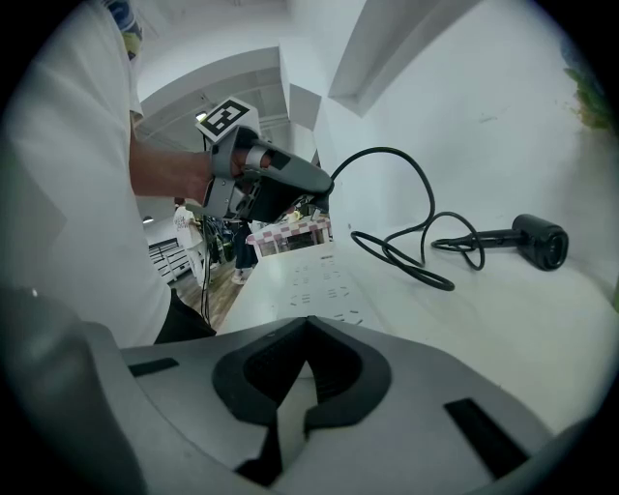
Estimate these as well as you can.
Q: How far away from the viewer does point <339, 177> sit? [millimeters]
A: The camera sees point <339, 177> at a depth of 731 mm.
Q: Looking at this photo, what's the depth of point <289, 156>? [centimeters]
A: Point <289, 156> is at a depth of 15 cm.
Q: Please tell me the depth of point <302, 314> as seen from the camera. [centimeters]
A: Looking through the camera, point <302, 314> is about 14 cm away.
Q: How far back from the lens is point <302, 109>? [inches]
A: The camera is separated from point <302, 109> by 31 in.
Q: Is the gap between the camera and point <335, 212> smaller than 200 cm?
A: yes
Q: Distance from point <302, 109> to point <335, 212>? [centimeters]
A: The actual distance between point <335, 212> and point <302, 109> is close to 77 cm.
